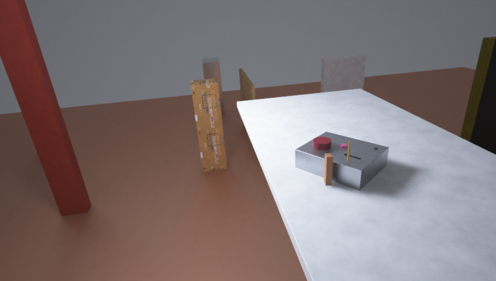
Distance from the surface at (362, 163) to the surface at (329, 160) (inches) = 3
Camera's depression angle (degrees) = 24
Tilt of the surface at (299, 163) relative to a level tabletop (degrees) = 90
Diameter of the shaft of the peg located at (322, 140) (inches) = 2
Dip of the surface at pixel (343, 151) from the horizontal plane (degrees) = 2
